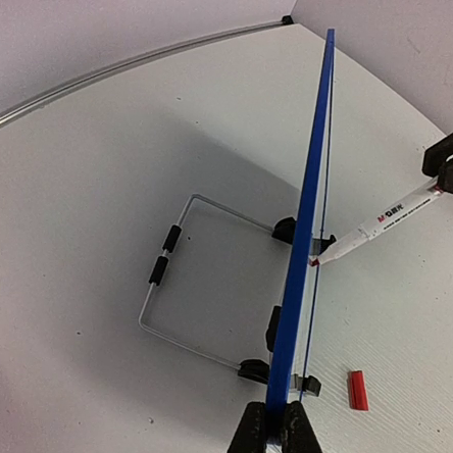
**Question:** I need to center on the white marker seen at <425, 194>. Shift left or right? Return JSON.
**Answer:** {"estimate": "right"}

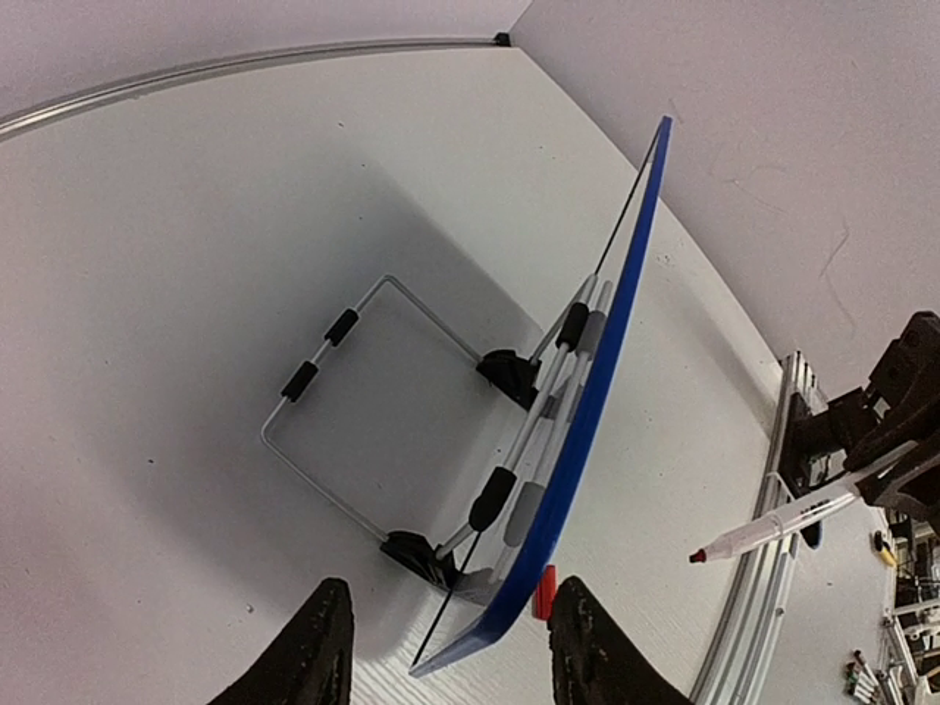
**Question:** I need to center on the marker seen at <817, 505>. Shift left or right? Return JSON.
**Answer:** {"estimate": "right"}

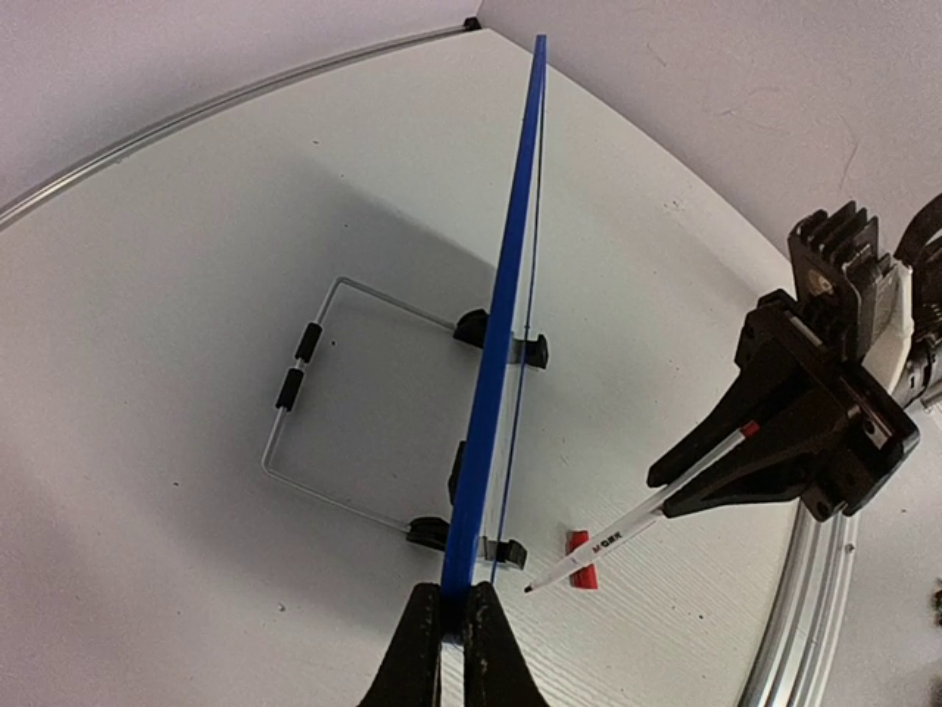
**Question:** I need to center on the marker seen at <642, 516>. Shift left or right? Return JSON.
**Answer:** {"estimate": "right"}

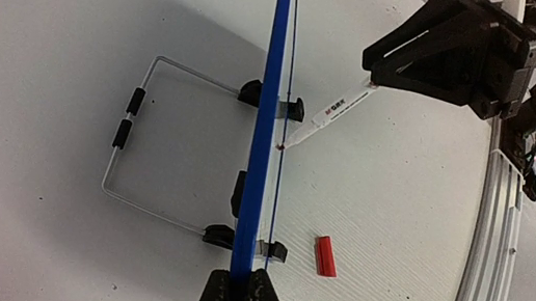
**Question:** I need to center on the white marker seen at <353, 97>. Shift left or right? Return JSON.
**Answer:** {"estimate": "right"}

